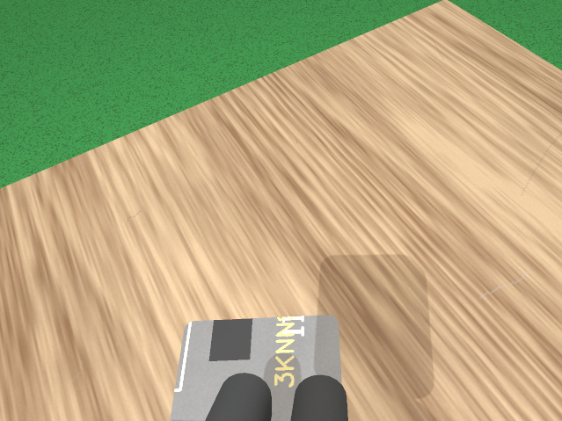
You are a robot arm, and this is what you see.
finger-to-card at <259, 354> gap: 5 centimetres.
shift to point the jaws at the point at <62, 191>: Left 11 centimetres, up 4 centimetres.
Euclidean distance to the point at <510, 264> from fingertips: 10 centimetres.
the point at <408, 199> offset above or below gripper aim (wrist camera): Up 4 centimetres.
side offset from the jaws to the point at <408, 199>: Right 4 centimetres.
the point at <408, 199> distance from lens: 16 centimetres.
